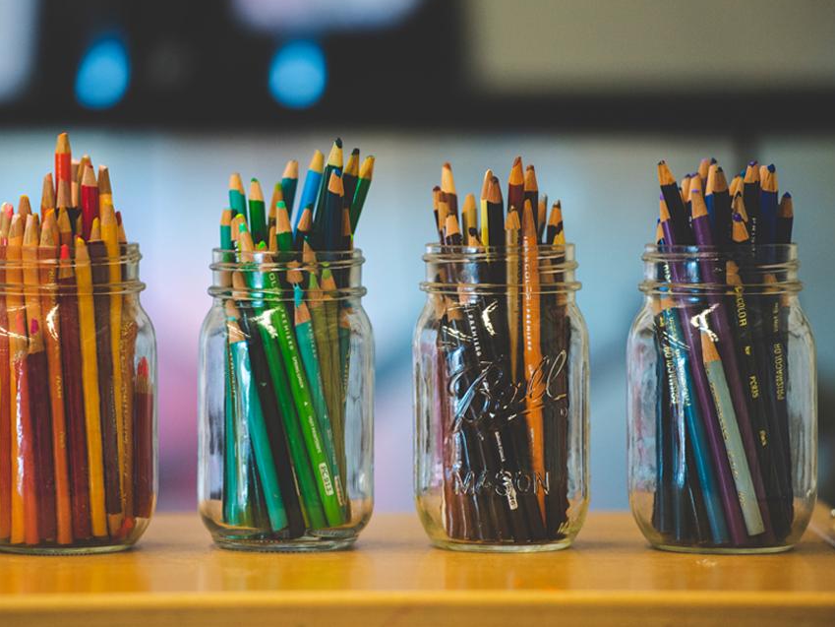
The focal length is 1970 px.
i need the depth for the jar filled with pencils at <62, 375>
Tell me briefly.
Maybe 81.7 centimetres.
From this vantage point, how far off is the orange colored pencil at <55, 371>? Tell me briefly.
About 81.6 centimetres.
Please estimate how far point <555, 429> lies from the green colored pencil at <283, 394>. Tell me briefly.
About 11.4 centimetres, straight-line.
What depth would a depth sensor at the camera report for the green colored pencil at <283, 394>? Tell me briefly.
The depth is 81.8 centimetres.
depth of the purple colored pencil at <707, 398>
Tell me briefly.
Looks like 81.1 centimetres.
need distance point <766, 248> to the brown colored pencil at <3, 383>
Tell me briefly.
That's roughly 32.2 centimetres.
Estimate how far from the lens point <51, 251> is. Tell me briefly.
It's 82.4 centimetres away.
